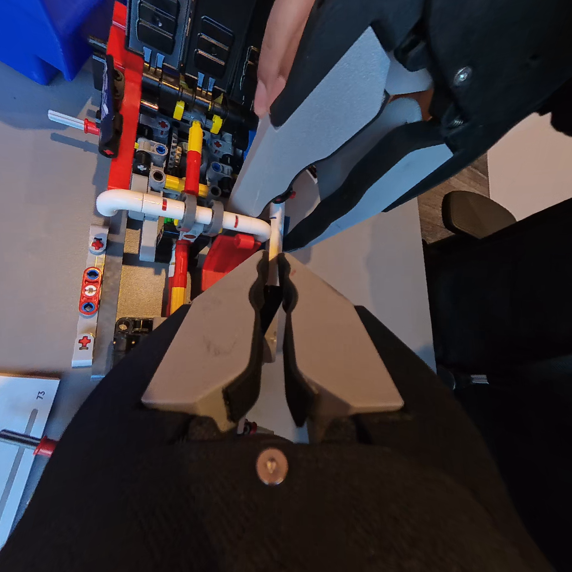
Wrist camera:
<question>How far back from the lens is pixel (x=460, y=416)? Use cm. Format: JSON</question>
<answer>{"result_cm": 6.5}</answer>
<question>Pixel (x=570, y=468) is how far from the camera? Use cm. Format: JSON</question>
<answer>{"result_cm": 21.2}</answer>
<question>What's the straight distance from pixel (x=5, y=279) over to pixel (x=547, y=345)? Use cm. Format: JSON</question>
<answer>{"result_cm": 37.6}</answer>
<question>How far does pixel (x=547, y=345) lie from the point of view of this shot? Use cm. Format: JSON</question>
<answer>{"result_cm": 23.7}</answer>
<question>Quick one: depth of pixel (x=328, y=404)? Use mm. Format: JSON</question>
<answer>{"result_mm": 67}</answer>
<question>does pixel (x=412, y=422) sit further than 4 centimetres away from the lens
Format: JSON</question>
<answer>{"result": true}</answer>
